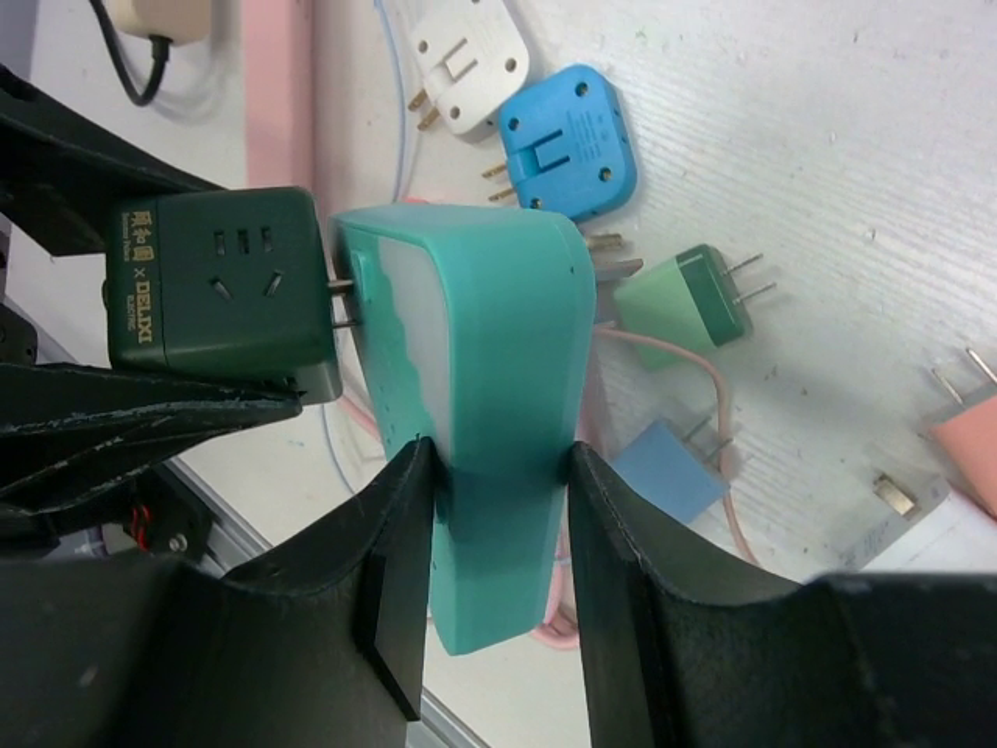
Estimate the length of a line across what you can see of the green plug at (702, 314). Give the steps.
Physical size ≈ 4.0 cm
Endpoints: (675, 257), (717, 346)
Size in the image = √((717 - 675)² + (346 - 257)²) = 98 px
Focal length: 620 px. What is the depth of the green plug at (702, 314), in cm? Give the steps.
Distance = focal length · physical size / size in the image = 620 · 4.0 / 98 = 25.3 cm
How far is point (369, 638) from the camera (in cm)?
7.5
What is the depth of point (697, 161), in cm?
26.3
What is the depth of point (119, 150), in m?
0.168
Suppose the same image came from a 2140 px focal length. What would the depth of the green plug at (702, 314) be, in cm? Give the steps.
Distance = focal length · physical size / size in the image = 2140 · 4.0 / 98 = 87.3 cm
